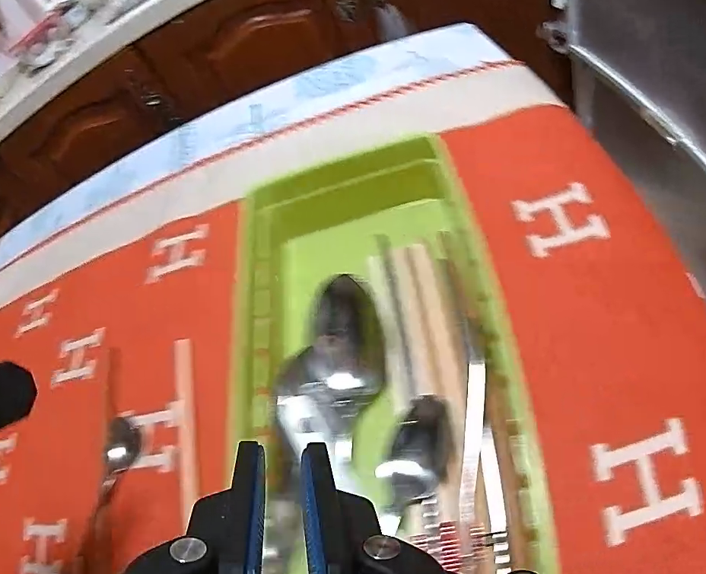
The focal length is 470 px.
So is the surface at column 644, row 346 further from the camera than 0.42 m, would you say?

No

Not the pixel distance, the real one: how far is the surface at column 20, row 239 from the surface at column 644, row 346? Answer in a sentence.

The Euclidean distance from the surface at column 20, row 239 to the surface at column 644, row 346 measures 0.639 m.

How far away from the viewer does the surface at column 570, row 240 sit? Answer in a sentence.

In this image, the depth of the surface at column 570, row 240 is roughly 0.239 m.

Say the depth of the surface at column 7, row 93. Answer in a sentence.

From the viewpoint of this photo, the surface at column 7, row 93 is 0.761 m away.

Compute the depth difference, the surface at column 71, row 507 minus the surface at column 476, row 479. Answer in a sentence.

The range offset of the surface at column 71, row 507 beyond the surface at column 476, row 479 is 0.056 m.

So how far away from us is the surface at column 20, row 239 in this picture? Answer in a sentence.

The distance between the lens and the surface at column 20, row 239 is 0.485 m.

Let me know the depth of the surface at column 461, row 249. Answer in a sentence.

The estimated depth of the surface at column 461, row 249 from the camera is 0.250 m.

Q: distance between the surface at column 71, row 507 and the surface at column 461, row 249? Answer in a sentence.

The surface at column 461, row 249 lies at a distance from the surface at column 71, row 507 of about 0.284 m.

